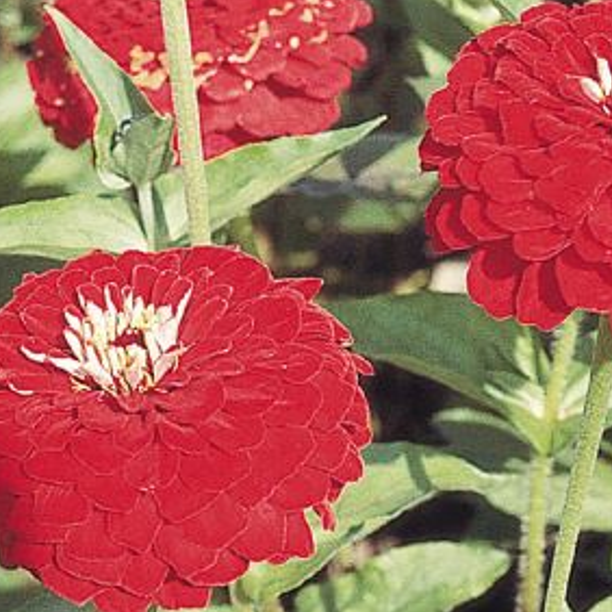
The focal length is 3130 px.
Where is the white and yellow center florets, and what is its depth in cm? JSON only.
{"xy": [120, 341], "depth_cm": 58.3}
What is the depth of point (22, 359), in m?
0.574
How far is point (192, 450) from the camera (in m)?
0.540
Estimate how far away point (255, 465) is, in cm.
54.2
